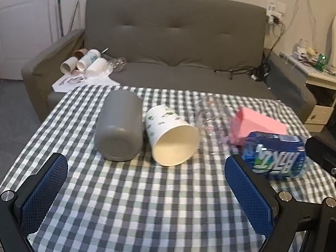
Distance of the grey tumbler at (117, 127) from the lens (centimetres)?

25.2 centimetres.

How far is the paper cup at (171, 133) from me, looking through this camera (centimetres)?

26.1 centimetres.

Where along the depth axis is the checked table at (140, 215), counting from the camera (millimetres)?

204 millimetres.

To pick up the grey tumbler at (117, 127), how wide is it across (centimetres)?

6.8 centimetres.

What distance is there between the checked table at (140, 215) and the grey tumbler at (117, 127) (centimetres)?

11.8 centimetres.

